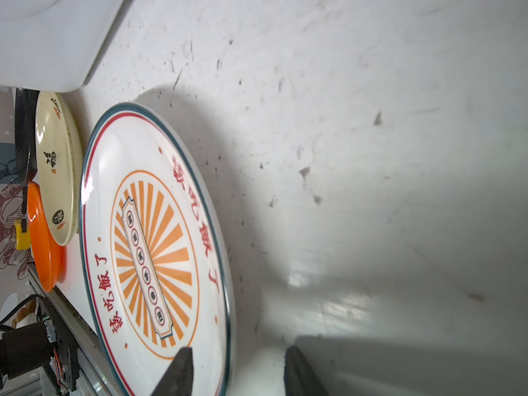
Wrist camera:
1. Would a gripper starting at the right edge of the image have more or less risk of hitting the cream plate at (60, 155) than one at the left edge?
less
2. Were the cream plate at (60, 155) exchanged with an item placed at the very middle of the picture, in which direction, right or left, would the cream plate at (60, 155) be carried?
right
